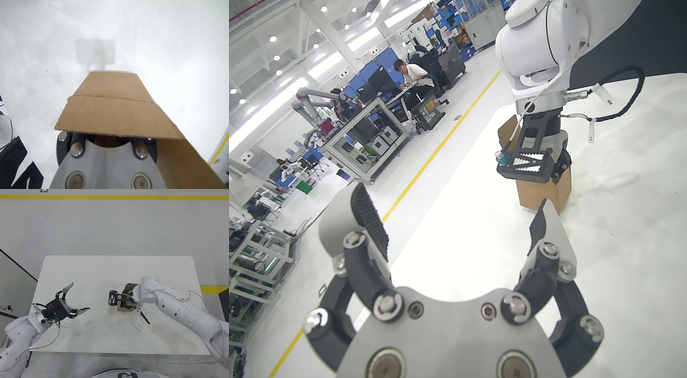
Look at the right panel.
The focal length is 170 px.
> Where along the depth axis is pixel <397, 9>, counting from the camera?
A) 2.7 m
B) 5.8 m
B
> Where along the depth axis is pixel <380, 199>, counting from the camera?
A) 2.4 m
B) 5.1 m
A
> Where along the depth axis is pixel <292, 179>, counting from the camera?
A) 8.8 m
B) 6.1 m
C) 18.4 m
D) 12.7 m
B
